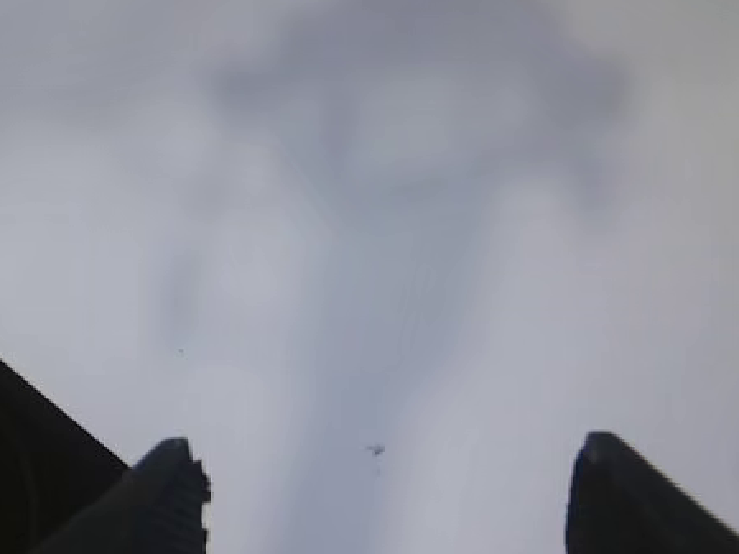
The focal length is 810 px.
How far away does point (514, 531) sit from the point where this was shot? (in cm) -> 35 centimeters
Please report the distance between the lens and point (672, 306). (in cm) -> 35 centimeters
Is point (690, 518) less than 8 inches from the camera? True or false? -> true
